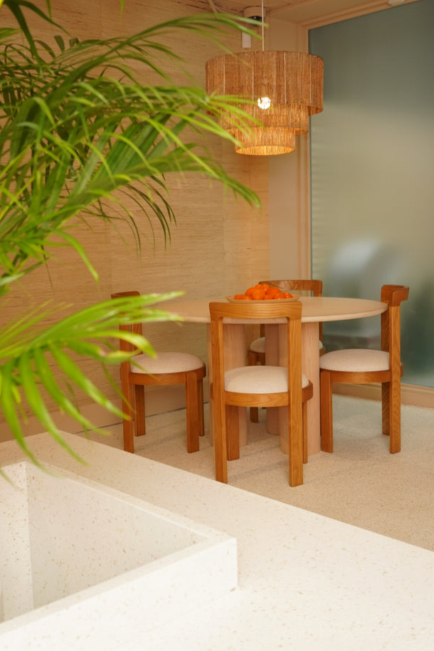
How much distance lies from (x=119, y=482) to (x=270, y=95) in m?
2.84

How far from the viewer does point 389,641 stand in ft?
3.79

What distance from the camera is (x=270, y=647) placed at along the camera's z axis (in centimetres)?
115

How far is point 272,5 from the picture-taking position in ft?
17.9

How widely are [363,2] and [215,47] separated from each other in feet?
3.79

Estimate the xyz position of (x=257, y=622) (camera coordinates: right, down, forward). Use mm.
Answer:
(66, 485, 1216)

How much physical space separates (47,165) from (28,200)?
8cm

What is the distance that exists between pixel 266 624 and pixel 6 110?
1.05m

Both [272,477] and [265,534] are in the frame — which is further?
[272,477]

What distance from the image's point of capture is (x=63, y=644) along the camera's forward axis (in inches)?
42.6

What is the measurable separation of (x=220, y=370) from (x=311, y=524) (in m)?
2.13

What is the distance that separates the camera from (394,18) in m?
5.33

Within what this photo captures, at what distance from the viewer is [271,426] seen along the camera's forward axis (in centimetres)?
468

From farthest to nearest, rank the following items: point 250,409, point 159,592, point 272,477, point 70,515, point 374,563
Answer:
point 250,409
point 272,477
point 70,515
point 374,563
point 159,592

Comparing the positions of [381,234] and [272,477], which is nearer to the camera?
[272,477]

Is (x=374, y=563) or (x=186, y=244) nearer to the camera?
(x=374, y=563)

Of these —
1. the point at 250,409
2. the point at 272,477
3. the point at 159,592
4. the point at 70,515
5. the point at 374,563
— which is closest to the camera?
the point at 159,592

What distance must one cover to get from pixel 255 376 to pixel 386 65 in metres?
2.93

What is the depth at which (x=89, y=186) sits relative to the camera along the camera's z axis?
1.09m

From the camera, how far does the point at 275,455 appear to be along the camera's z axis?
4.19 m

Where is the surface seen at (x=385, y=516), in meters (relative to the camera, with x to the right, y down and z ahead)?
(0.74, 0.84, 3.27)

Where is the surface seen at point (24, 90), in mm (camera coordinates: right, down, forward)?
(-393, -479, 1500)

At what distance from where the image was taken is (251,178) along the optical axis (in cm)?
618
